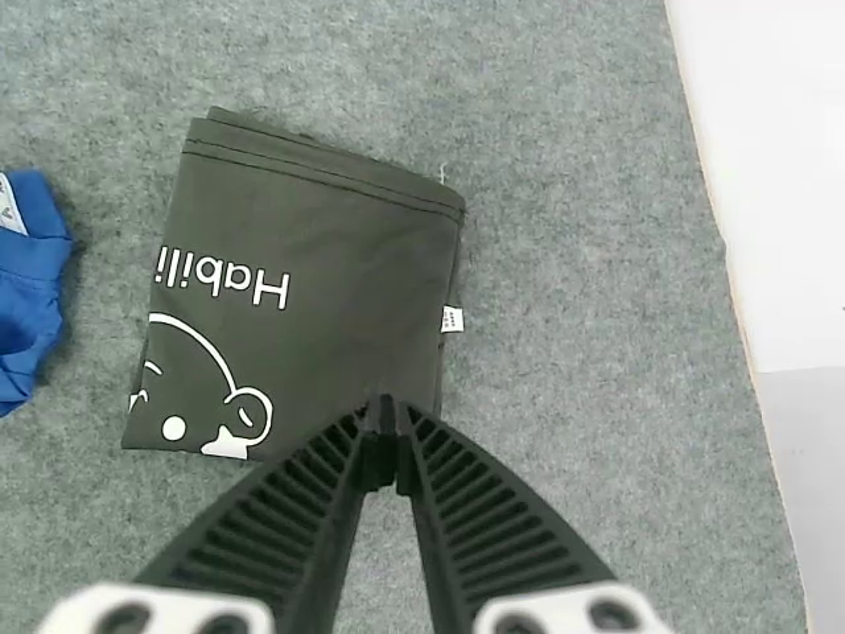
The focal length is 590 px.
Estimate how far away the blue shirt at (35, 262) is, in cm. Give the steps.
Physical size ≈ 10.2 cm
Opposite edges: (35, 171), (35, 382)
Size in pixels = 382 - 171 = 211 px
Depth = focal length * physical size / size in pixels = 590 * 10.2 / 211 = 28.5 cm
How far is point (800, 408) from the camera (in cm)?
41.8
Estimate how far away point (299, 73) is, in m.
0.352
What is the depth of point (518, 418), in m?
0.370
